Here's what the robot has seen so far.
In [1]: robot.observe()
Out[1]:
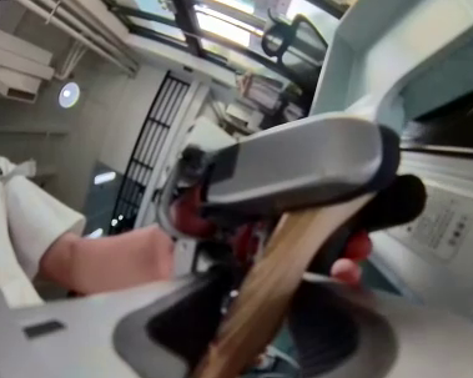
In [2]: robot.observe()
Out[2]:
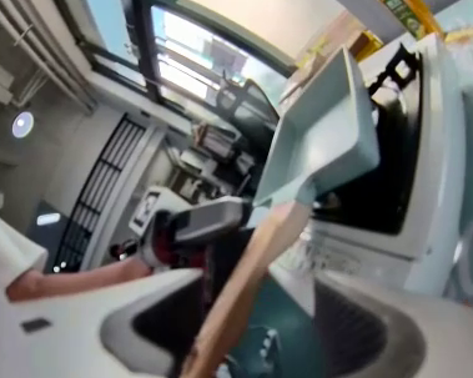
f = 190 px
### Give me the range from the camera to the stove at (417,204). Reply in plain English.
The distance between the camera and the stove at (417,204) comes out to 9.9 cm.

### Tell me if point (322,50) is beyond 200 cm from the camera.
no

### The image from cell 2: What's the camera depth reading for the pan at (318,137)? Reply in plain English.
The pan at (318,137) is at a depth of 23.6 cm.

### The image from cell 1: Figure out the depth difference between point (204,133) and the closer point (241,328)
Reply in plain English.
Relative to point (241,328), point (204,133) is further back by 5.4 cm.

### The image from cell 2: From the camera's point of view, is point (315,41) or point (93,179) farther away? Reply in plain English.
In terms of distance to the camera, between point (93,179) and point (315,41) the larger belongs to point (93,179).

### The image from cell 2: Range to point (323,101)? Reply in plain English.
The distance between the lens and point (323,101) is 24.2 cm.

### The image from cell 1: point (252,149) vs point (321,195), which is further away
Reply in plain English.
Of point (252,149) and point (321,195), the one sitting further away is point (252,149).

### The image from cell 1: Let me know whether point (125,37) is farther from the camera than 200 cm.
yes

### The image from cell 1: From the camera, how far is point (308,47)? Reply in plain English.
Point (308,47) sits 70.2 cm from the camera.

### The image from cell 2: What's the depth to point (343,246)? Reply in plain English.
Point (343,246) is at a depth of 15.0 cm.

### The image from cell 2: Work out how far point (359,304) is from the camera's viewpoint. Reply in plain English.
Point (359,304) sits 6.2 cm from the camera.

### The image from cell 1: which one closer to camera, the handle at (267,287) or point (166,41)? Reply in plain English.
Of the handle at (267,287) and point (166,41), nearest the camera position is the handle at (267,287).

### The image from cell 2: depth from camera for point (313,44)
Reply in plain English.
From where the picture was taken, point (313,44) is about 124.6 cm away.

